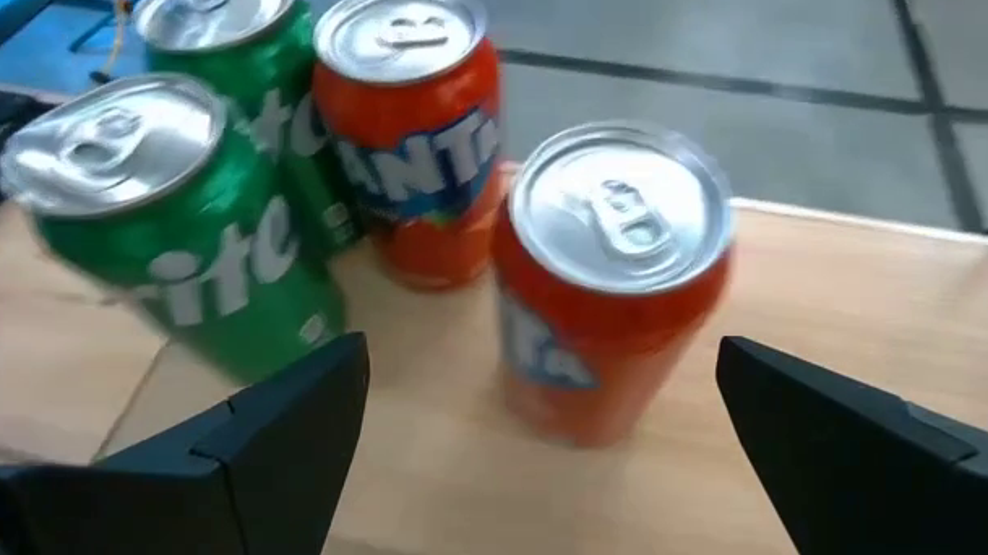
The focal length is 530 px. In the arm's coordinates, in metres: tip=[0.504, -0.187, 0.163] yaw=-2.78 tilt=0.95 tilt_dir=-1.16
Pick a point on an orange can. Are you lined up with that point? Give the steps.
Orange can: pixel (409, 127)
Where the gripper would land if lowered straight down: (552, 479)
Error right in the picture: about -0.042 m
Error up in the picture: about 0.083 m
Picture right, in the arm's axes = (cos(yaw), sin(yaw)) = (cos(-2.78), sin(-2.78)) = (-0.935, -0.354)
Picture up, in the arm's axes = (-sin(yaw), cos(yaw)) = (0.354, -0.935)
Move = error right * picture right + error up * picture up = -0.042 * (-0.935, -0.354) + 0.083 * (0.354, -0.935) = (0.069, -0.063) m
New position = tip + move = (0.504, -0.187) + (0.069, -0.063) = (0.573, -0.250) m
Distance to move = sqrt(0.069^2 + (-0.063)^2) = 0.093 m
Lined up (within 0.02 m)? 0.093 >= 0.02, so no
